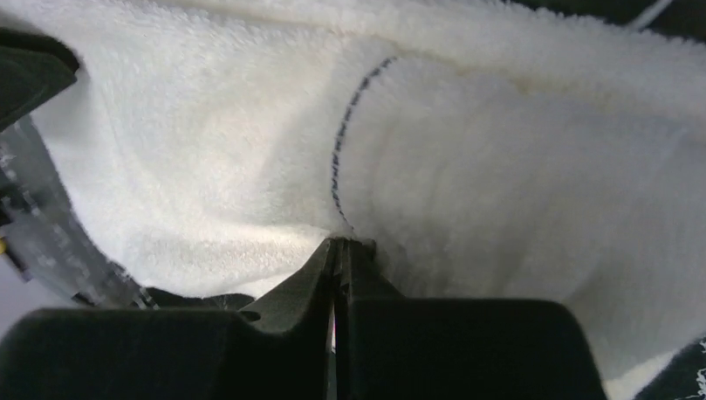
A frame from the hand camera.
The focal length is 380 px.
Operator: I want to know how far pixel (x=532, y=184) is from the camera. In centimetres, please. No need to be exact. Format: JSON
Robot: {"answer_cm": 10}
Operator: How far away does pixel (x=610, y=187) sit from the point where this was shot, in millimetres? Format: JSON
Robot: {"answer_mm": 88}
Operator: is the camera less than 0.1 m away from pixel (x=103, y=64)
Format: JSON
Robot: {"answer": false}
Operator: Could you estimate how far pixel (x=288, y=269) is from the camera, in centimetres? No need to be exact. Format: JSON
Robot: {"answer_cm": 16}
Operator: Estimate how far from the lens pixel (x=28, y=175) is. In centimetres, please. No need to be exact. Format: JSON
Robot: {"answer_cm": 35}
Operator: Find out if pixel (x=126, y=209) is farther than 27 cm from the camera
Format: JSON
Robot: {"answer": false}
